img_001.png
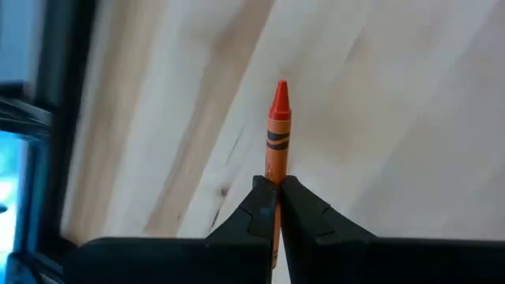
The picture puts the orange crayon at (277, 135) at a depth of 3.5 in.
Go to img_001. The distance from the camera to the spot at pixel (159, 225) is 7.4 in.
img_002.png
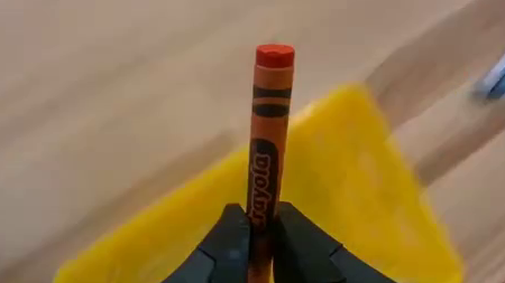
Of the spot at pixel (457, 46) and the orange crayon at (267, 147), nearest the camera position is the orange crayon at (267, 147).
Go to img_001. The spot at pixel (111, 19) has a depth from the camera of 6.0 in.
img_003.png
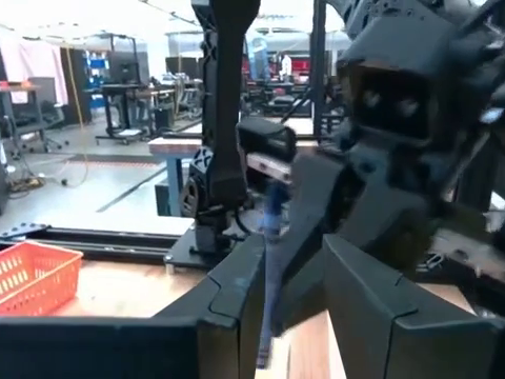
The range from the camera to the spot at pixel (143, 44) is 208.7 in.
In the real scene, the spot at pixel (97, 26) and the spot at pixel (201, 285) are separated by 234.4 in, point to point.
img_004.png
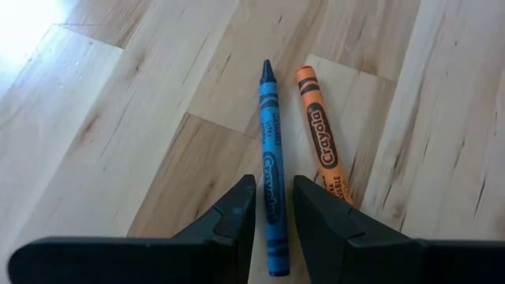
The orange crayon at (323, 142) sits 4.2 in from the camera.
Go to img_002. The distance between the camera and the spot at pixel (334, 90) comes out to 9.0 in.
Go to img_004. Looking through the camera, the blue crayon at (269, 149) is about 4.2 in away.
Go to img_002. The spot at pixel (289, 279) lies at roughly 2.8 in from the camera.
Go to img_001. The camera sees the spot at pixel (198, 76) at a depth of 5.9 in.
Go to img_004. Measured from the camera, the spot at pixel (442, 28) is 4.9 in away.
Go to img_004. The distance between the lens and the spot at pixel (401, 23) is 5.0 in.
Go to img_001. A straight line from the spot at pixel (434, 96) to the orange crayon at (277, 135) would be 3.5 in long.
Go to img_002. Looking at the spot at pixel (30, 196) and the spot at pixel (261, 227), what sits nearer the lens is the spot at pixel (261, 227).
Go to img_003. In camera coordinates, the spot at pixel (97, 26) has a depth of 198.4 in.
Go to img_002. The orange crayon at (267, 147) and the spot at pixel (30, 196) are 6.0 in apart.
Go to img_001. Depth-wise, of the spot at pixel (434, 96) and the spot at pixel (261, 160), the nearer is the spot at pixel (434, 96).
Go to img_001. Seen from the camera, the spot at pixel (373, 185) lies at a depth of 5.6 in.
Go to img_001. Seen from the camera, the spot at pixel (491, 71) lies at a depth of 4.5 in.
